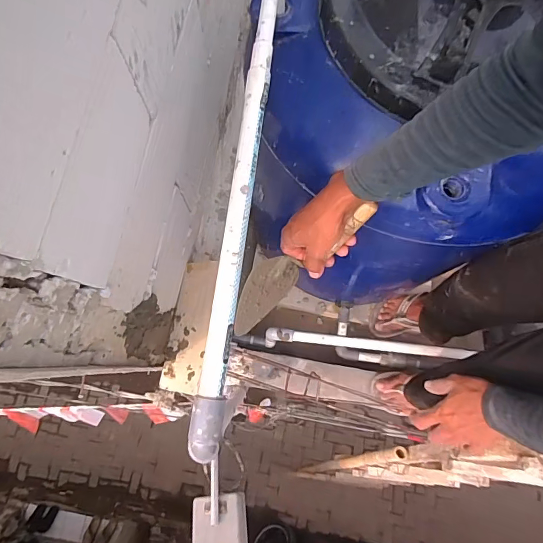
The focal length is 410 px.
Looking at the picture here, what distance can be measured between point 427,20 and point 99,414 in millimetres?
1653

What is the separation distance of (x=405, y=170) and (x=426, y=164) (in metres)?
0.02

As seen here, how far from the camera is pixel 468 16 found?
0.50m

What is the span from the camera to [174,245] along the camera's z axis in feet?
3.31

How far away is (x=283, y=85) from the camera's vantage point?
61.6cm

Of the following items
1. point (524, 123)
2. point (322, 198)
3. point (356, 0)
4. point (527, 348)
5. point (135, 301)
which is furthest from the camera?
point (135, 301)

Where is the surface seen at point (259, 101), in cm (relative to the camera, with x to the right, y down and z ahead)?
(-1.6, -21.2, 48.9)

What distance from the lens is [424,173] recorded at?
0.44 m

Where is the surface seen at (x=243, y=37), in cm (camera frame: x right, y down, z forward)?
(-8.9, -73.0, 121.4)

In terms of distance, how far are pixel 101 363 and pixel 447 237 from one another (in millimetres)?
592

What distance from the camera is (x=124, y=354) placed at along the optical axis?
2.515 ft

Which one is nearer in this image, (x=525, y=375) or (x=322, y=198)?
(x=322, y=198)

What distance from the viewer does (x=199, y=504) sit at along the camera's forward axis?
3.608 feet

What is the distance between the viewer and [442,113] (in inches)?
15.86

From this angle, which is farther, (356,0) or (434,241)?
(434,241)

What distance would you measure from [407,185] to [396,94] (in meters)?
0.17

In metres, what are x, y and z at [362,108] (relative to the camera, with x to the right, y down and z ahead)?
(0.129, -0.238, 0.583)

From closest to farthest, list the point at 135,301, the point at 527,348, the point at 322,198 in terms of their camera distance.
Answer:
the point at 322,198 < the point at 527,348 < the point at 135,301

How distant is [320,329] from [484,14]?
41.23 inches

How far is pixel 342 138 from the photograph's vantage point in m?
0.60

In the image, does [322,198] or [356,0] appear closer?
[322,198]

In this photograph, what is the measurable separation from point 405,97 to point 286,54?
20.6cm

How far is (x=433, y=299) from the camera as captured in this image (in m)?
1.21
